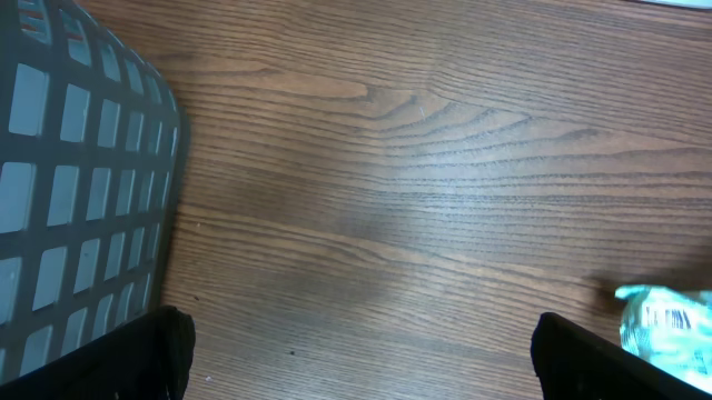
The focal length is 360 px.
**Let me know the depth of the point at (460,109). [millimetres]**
289 mm.

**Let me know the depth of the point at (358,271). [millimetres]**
294 mm.

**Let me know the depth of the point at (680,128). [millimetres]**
284 mm.

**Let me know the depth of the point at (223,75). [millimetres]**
293 mm.

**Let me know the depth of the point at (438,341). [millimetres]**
294 mm.

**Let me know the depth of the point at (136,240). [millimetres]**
221 mm.

